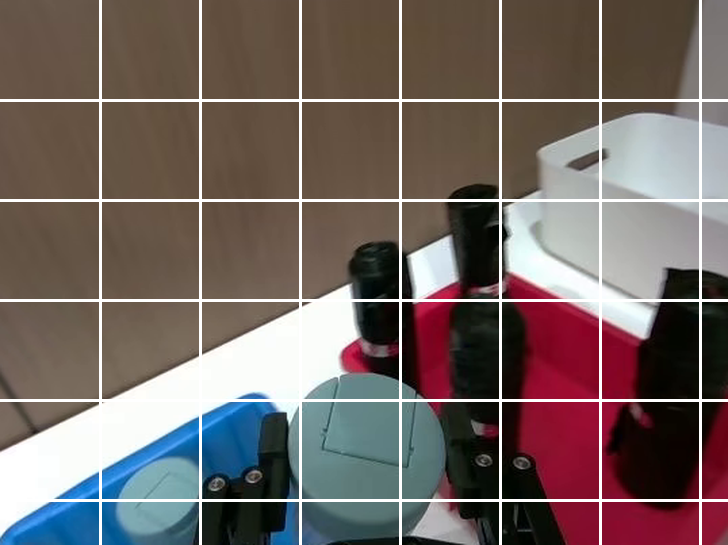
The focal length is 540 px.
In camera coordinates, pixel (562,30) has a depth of 647 mm.
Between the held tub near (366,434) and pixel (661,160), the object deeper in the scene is pixel (661,160).
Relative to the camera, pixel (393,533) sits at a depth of 162 mm.
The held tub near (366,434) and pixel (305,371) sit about 334 mm from each other.
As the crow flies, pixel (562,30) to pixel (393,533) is 655 mm.
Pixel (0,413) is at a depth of 430 mm.
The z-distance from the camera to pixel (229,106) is 441 mm.
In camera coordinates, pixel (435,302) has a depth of 449 mm.
